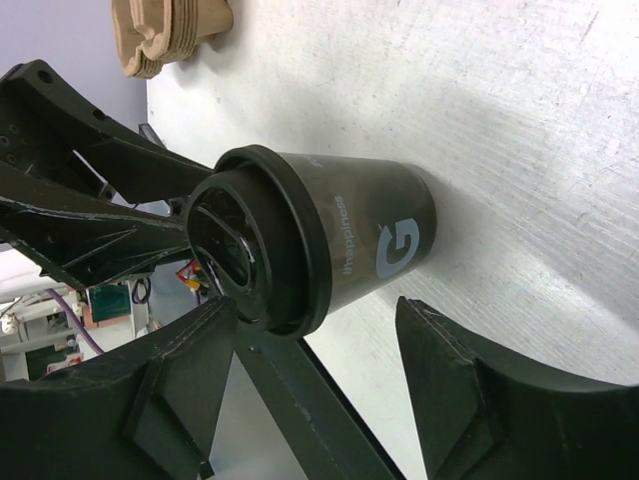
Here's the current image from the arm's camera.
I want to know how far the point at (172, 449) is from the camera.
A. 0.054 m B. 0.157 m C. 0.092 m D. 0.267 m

C.

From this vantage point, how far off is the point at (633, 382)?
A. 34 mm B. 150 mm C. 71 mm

B.

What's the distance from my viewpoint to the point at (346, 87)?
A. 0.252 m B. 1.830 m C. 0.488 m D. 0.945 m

A.

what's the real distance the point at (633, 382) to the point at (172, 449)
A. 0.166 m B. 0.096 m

A.

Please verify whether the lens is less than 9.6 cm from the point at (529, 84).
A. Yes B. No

B.

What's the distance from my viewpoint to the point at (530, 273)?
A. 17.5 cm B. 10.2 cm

A.

